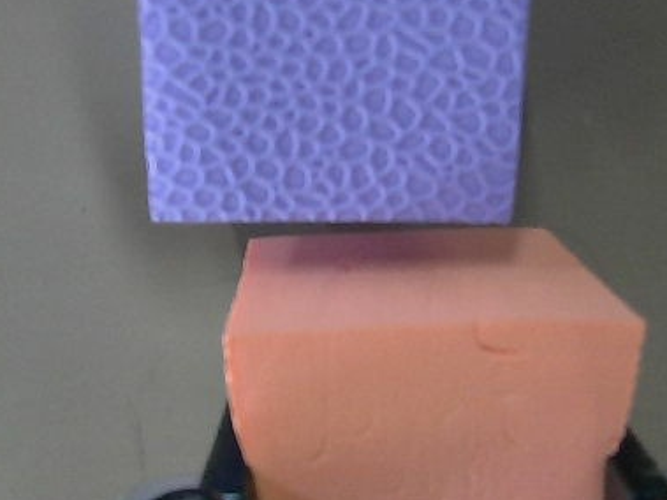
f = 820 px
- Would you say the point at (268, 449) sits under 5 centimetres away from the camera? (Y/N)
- N
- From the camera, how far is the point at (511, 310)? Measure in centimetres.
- ~12.5 centimetres
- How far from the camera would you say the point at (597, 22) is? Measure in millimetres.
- ~186 millimetres
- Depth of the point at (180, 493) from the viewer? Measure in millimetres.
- ~114 millimetres
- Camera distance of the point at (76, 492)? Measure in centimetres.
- ~21.5 centimetres
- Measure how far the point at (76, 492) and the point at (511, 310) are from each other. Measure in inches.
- ~5.5 inches
